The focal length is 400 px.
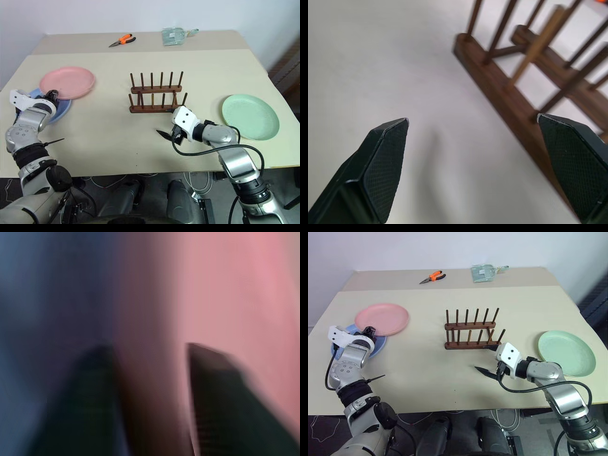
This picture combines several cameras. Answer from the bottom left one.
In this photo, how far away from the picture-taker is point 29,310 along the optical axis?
12.9 centimetres

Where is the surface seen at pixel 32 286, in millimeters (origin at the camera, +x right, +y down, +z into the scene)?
(-40, -20, 134)

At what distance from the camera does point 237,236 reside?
0.199 meters

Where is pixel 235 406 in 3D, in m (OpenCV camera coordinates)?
(0.015, 0.011, 0.074)

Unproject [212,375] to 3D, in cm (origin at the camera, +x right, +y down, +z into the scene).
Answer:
(1.2, 0.6, 7.9)

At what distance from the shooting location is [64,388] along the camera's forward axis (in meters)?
0.074

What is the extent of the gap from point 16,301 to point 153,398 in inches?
2.70

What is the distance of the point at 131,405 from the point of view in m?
0.082

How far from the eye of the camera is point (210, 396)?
7.7 centimetres

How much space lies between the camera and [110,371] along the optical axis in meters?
0.077

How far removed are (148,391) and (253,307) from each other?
0.478ft

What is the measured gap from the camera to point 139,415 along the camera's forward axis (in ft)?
0.266

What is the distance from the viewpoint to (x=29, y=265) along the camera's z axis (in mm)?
138

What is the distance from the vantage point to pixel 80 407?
6.9 cm
